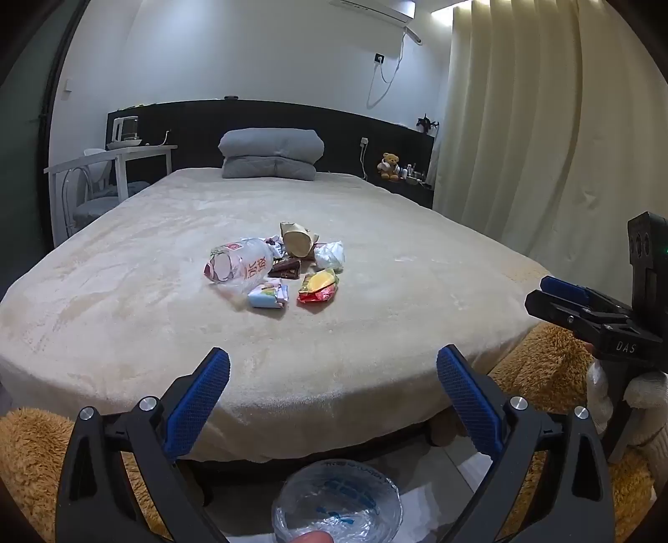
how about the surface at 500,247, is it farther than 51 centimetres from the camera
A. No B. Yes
B. Yes
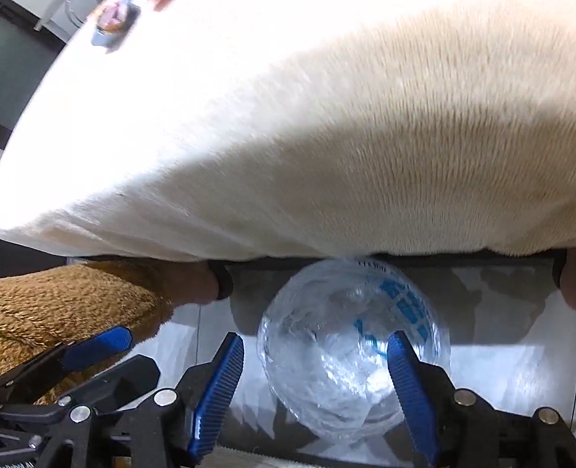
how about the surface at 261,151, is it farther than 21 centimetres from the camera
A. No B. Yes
A. No
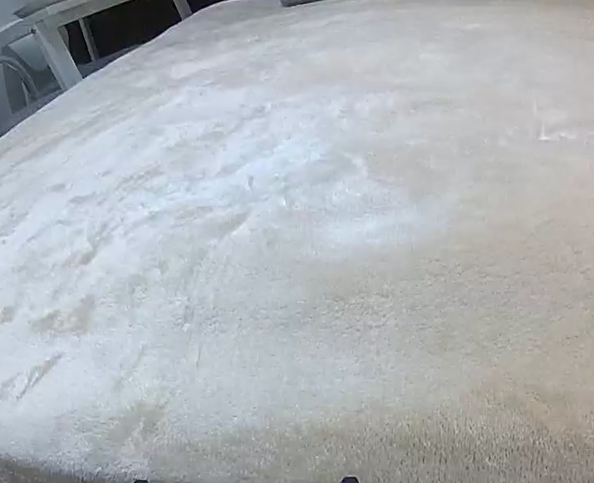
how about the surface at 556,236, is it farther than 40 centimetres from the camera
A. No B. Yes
A. No
